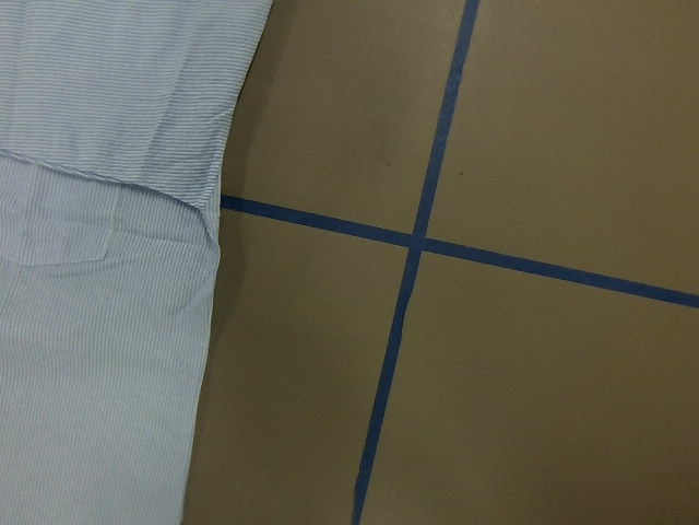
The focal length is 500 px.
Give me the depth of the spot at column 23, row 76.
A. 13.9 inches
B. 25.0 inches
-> A. 13.9 inches
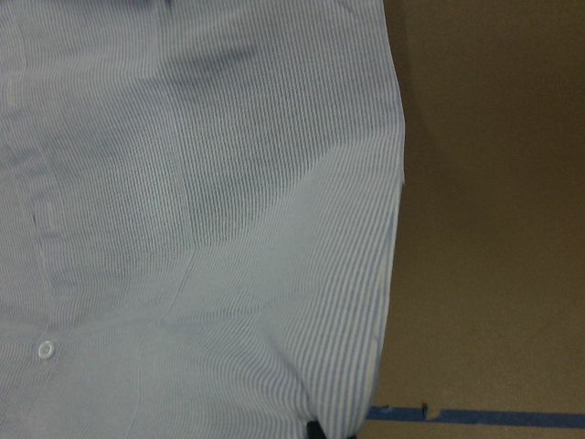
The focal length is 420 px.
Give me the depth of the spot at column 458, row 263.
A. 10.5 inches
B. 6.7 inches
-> A. 10.5 inches
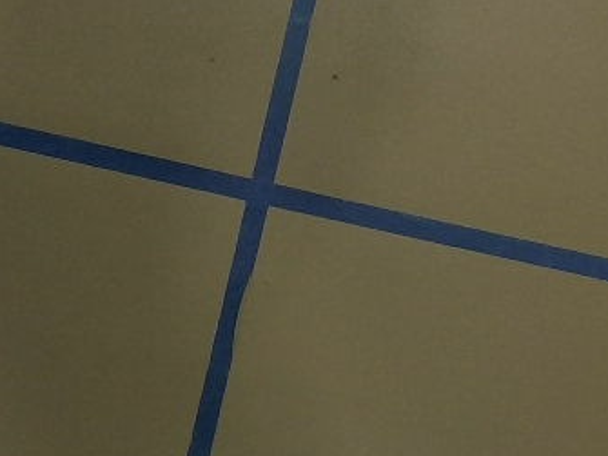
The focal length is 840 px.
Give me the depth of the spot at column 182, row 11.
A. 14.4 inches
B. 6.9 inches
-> A. 14.4 inches
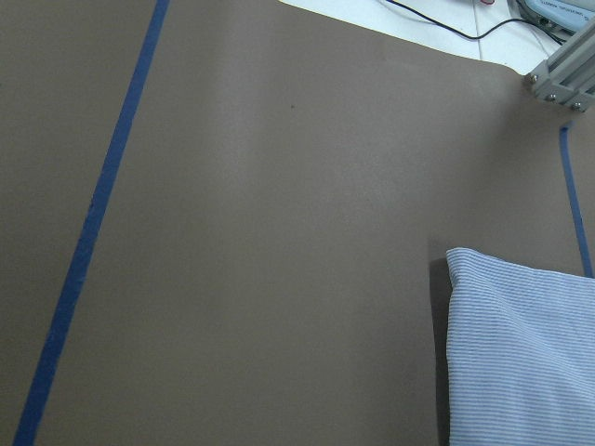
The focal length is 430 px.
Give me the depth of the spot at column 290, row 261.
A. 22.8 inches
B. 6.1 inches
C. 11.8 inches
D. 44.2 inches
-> C. 11.8 inches
